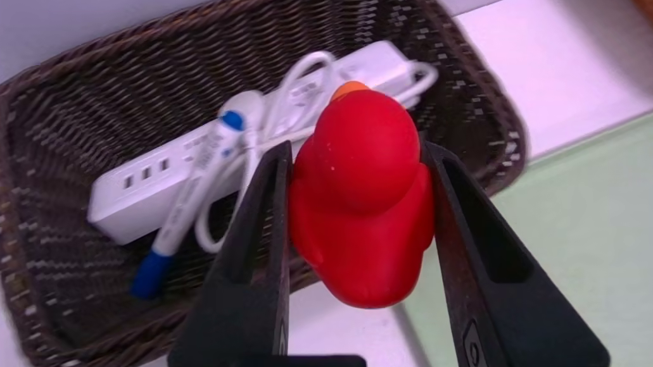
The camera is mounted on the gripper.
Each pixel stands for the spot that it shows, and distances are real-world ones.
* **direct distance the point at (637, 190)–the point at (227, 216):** 317 millimetres
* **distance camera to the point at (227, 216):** 313 millimetres
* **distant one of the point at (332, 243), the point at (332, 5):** the point at (332, 5)
